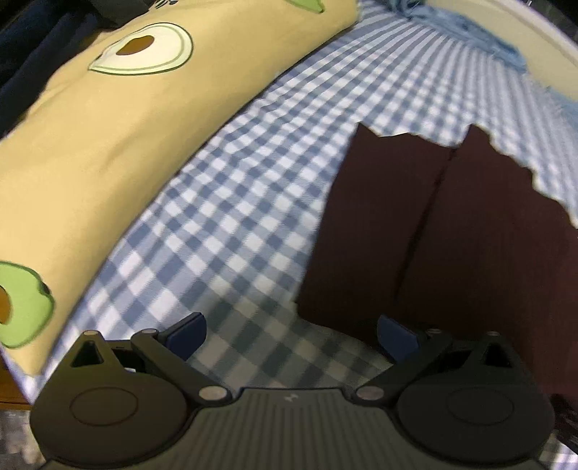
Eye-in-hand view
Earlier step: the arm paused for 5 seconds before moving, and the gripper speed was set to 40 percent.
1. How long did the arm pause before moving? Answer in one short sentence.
The arm paused for 5 seconds.
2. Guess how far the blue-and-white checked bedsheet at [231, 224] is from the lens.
approximately 239 millimetres
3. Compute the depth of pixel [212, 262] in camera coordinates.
approximately 225 millimetres
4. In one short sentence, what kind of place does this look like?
It looks like a bed with fabric items lying on it.
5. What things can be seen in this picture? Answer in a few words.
Checked sheet, brown cloth, yellow avocado-print fabric, black gripper
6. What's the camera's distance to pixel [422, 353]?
approximately 78 millimetres
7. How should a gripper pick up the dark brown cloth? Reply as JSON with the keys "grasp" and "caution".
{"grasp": "pinch a free edge or corner of the cloth and lift slowly", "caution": "avoid catching the sheet underneath"}
